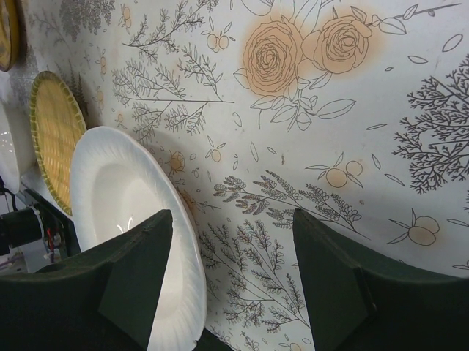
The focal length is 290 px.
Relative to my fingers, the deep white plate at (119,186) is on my left.
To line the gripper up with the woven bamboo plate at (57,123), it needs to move 9.0 inches to the left.
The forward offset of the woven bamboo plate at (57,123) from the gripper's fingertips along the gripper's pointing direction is 8.2 inches.
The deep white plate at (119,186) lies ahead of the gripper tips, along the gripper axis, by 3.6 inches.
